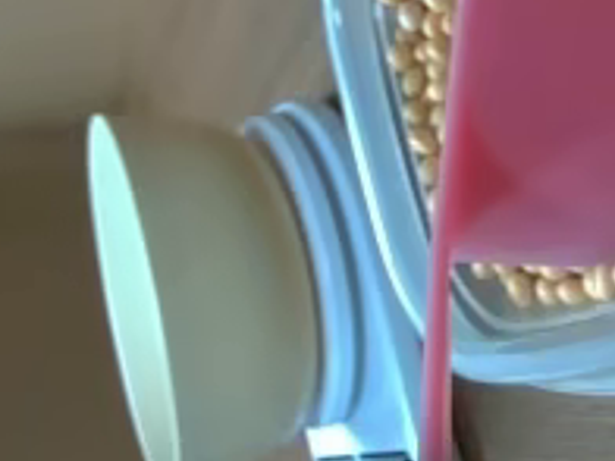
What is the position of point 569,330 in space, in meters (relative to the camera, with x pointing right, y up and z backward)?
(0.043, -0.017, -0.166)

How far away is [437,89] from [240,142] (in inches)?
8.76

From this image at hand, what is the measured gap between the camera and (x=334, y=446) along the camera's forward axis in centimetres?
48.7

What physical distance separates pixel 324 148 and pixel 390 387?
9.9 cm

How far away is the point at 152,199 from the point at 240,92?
0.866 ft

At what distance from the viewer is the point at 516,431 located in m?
0.348

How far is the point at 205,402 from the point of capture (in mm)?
382

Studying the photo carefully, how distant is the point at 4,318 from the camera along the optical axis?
3.894ft

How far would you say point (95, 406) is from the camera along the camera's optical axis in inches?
47.07

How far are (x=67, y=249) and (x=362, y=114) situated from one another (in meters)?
1.029

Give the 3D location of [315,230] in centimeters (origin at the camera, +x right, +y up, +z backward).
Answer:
(0.4, 0.0, -40.1)

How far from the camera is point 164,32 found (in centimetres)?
84.3

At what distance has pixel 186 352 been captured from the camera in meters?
0.373

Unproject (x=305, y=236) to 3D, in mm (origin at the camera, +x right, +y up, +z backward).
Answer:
(1, -2, -406)

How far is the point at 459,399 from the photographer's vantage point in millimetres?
393

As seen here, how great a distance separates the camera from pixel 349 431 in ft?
1.501
